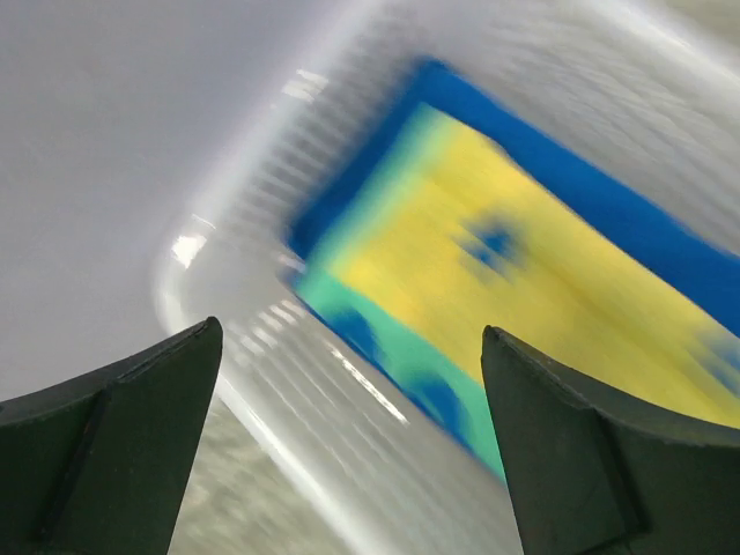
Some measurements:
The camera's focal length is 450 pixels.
The actual distance between the point at 618,141 and the point at 386,183 is close to 12.3 cm.
In this image, the depth of the point at 618,141 is roughly 23.5 cm.
Going straight from the point at 590,538 to the point at 483,81 covers 22.5 cm.
The point at 386,183 has a depth from the camera of 23.6 cm.
The point at 476,374 is at a depth of 23.1 cm.
Comparing the point at 471,387 and the point at 182,464, the more distant object is the point at 471,387.
For the point at 483,81 versus the point at 590,538, the deeper object is the point at 483,81.
